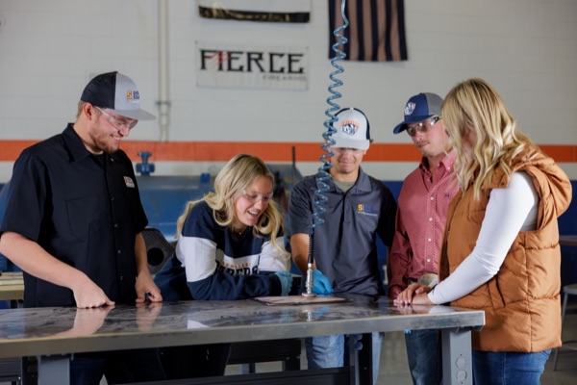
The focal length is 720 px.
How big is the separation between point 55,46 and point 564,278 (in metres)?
5.27

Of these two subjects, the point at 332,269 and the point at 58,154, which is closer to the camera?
the point at 58,154

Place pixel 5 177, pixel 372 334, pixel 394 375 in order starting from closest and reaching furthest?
pixel 372 334 < pixel 394 375 < pixel 5 177

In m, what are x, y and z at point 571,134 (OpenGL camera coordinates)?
(2.94, 0.60, -7.50)

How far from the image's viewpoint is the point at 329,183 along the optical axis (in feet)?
10.1

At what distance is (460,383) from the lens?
2051 millimetres

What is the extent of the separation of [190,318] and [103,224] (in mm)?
504

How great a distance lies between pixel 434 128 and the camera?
2947mm

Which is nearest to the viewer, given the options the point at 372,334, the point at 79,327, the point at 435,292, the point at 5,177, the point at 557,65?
the point at 79,327

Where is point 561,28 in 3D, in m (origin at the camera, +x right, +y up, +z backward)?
(2.81, 1.69, -7.46)

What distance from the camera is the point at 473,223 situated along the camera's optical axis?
2029 mm

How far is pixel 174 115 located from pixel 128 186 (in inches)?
163

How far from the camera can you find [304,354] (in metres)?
5.27

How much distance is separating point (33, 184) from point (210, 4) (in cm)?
468

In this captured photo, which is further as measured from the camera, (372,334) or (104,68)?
(104,68)

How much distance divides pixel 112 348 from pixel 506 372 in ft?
3.45

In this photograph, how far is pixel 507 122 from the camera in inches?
78.6

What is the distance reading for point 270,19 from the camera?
264 inches

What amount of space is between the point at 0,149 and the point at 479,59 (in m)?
4.60

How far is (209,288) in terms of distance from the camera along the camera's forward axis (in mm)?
2418

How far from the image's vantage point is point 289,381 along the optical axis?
2334 mm

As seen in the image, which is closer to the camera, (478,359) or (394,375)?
(478,359)

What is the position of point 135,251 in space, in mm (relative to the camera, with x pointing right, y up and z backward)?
(-536, -207, -2527)
